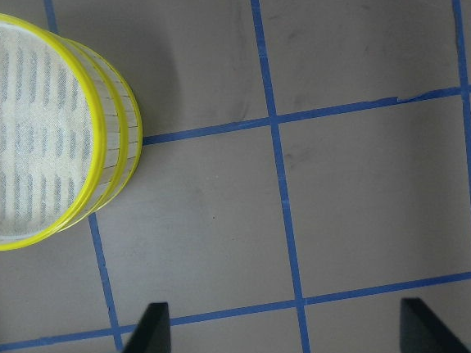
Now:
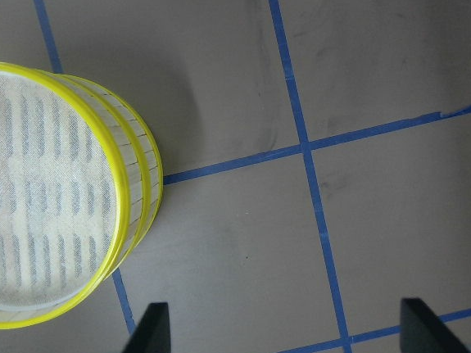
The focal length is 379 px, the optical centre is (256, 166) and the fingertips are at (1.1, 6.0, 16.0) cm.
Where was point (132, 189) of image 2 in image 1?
[109, 137]
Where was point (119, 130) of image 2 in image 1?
[102, 84]
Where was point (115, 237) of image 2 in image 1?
[90, 177]
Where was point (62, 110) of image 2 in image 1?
[53, 63]
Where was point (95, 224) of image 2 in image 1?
[75, 167]
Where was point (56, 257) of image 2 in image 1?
[38, 195]
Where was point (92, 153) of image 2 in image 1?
[77, 103]
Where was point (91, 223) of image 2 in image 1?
[71, 166]
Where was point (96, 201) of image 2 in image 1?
[77, 147]
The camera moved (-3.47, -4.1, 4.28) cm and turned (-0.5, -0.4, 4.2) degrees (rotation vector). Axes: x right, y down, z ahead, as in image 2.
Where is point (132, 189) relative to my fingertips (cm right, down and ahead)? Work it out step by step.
In image 1: (109, 137)
Lens distortion: small
Without the rotation = (109, 137) rotated by (0.5, 0.4, -4.2) degrees = (110, 144)
Disparity in y = 144 - 189 = -45 px
Pixels from centre = 144 - 166 = -22 px
Depth = (focal length * move down - pixels from centre * move ahead) / disparity = (379 * (-4.1) - (-22) * 4.28) / (-45) = (-1553.9 - (-94.16)) / (-45) = -1459.74 / (-45) = 32.4 cm
Right of the camera = (x - centre x) * depth / focal length = (132 - 256) * 32.4 / 379 = -10.6 cm
Down from the camera = (y - centre y) * depth / focal length = (189 - 166) * 32.4 / 379 = 2.0 cm
From the fingertips = (right, down, depth) - fingertips = (-10.6, 2.0, 32.4) - (1.1, 6.0, 16.0) = (-11.7, -4.0, 16.4) cm
If I closed now, would that point be between the fingertips? no
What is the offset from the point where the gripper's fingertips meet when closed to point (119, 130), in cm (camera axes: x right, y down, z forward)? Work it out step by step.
In image 1: (102, 84)
Lens distortion: small
Without the rotation = (102, 84) rotated by (0.5, 0.4, -4.2) degrees = (99, 92)
Disparity in y = 92 - 130 = -38 px
Pixels from centre = 92 - 166 = -74 px
Depth = (focal length * move down - pixels from centre * move ahead) / disparity = (379 * (-4.1) - (-74) * 4.28) / (-38) = (-1553.9 - (-316.72)) / (-38) = -1237.18 / (-38) = 32.6 cm
Right of the camera = (x - centre x) * depth / focal length = (119 - 256) * 32.6 / 379 = -11.8 cm
Down from the camera = (y - centre y) * depth / focal length = (130 - 166) * 32.6 / 379 = -3.1 cm
From the fingertips = (right, down, depth) - fingertips = (-11.8, -3.1, 32.6) - (1.1, 6.0, 16.0) = (-12.9, -9.1, 16.6) cm
If I closed now, would that point be between the fingertips? no
